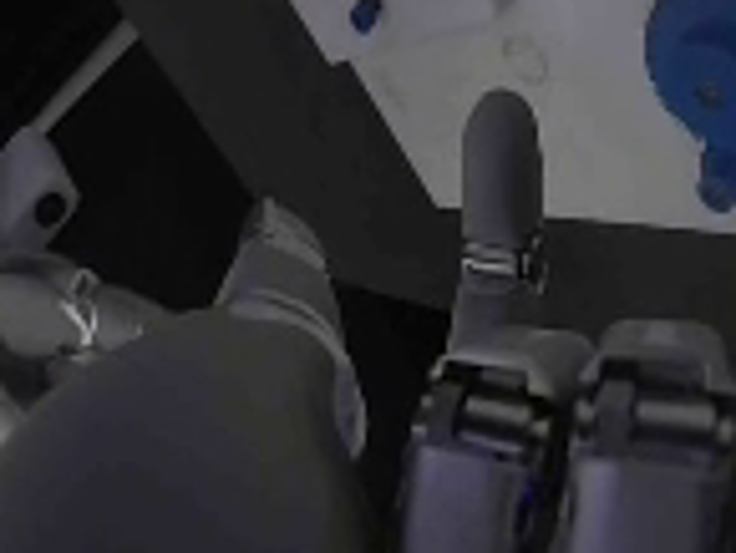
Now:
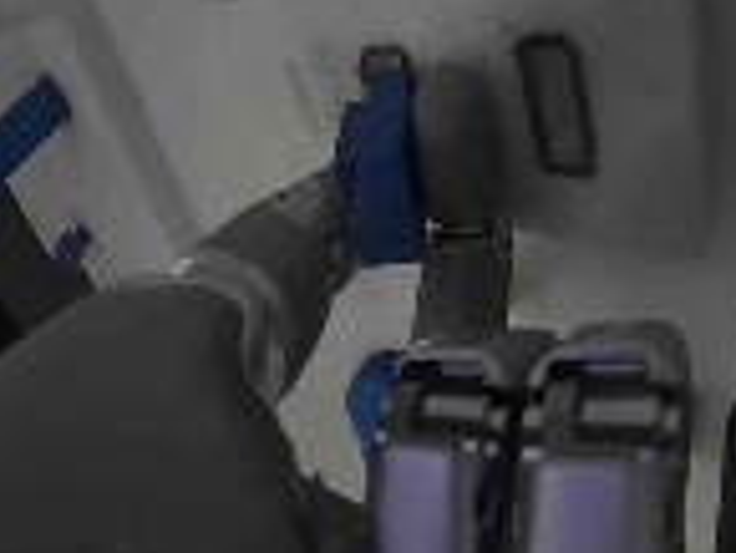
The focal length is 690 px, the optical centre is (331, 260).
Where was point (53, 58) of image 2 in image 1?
out of view
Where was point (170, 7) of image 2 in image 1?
out of view
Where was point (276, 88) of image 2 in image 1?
out of view
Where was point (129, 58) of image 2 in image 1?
out of view
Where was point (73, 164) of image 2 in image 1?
out of view
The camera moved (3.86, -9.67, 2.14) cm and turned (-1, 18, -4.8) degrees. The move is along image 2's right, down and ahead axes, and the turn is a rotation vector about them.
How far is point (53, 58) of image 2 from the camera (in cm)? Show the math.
Same point in image 1: out of view, so can't triangulate
Depth ≈ 21.9 cm
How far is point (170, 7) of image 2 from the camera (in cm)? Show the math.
Same point in image 1: out of view, so can't triangulate
Depth ≈ 18.6 cm
